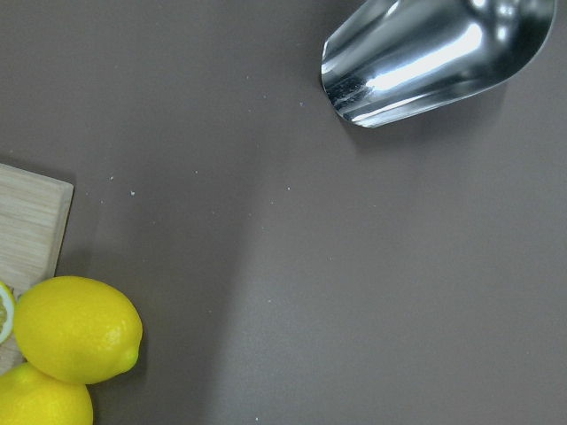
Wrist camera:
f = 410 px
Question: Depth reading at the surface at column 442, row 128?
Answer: The camera is 30.0 centimetres from the surface at column 442, row 128.

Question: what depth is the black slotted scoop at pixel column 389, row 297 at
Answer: The camera can't see the black slotted scoop from here.

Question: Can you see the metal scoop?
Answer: yes

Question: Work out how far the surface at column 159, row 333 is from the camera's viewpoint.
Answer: 32.1 centimetres, roughly.

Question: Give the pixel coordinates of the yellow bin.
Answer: I can't tell, because I don't see any yellow bin.

